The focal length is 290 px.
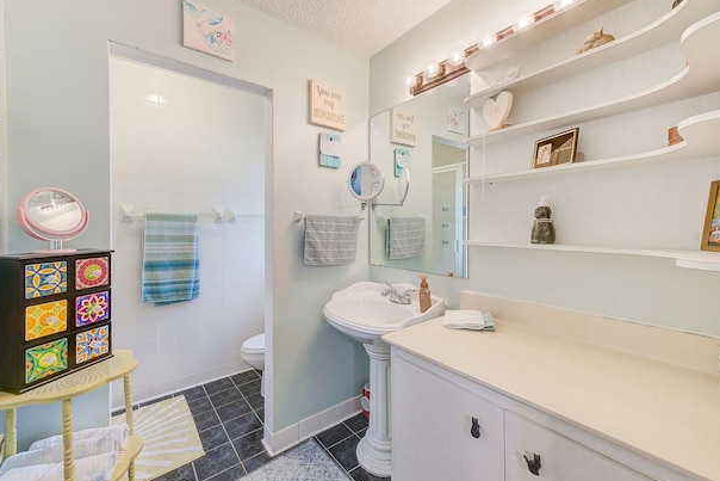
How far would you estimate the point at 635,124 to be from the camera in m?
1.01

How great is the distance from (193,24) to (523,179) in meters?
1.69

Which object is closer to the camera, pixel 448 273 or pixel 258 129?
pixel 448 273

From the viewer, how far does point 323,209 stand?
1.81 metres

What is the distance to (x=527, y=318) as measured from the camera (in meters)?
1.28

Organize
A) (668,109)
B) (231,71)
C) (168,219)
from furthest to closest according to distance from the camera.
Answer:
(168,219) → (231,71) → (668,109)

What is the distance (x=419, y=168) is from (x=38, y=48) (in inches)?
68.7

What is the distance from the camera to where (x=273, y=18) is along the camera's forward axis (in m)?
1.58

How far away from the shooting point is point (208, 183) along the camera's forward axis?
89.8 inches

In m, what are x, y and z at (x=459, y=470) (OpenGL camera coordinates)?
(0.32, -0.74, -0.94)

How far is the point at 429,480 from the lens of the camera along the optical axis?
3.40ft

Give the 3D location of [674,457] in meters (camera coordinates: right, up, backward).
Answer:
(0.61, -0.42, -0.58)

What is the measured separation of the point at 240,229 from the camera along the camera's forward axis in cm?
247

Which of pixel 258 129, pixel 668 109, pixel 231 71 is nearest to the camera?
pixel 668 109

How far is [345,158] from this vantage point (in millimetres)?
1904

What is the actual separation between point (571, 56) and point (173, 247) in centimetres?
254

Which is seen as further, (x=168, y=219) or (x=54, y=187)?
(x=168, y=219)

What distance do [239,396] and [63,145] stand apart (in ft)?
6.15

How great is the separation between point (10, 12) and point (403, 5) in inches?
64.9

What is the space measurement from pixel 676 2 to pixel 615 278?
882 millimetres

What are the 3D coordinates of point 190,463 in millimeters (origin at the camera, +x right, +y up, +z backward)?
(-899, -1173, -1513)

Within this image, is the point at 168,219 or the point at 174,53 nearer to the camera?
the point at 174,53

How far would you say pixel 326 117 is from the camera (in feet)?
5.83
